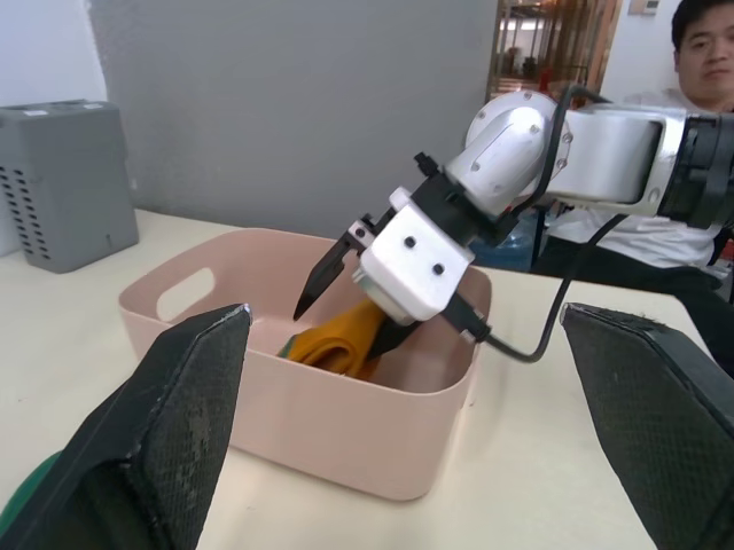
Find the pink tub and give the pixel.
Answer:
[332,423]

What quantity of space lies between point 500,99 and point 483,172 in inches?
1.97

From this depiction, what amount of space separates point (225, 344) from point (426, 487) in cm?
22.7

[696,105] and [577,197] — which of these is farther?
[696,105]

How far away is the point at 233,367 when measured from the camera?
0.090 meters

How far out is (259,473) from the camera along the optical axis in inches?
11.25

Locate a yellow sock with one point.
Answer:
[344,334]

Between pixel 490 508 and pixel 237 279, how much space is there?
26.9 centimetres

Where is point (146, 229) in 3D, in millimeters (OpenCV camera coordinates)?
(-321, -62, 656)

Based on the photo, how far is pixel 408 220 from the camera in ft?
0.761

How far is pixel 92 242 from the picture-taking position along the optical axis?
1.771ft

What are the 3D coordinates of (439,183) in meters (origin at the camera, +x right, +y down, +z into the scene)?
(0.041, -0.050, 0.254)

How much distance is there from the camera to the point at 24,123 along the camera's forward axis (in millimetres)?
448

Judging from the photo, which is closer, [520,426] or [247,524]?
[247,524]

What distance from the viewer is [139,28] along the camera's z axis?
599 mm

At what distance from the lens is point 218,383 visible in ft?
0.265

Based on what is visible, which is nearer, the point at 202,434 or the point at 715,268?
the point at 202,434

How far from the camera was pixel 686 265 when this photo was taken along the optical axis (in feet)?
3.489

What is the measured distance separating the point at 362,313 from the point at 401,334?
0.101 feet
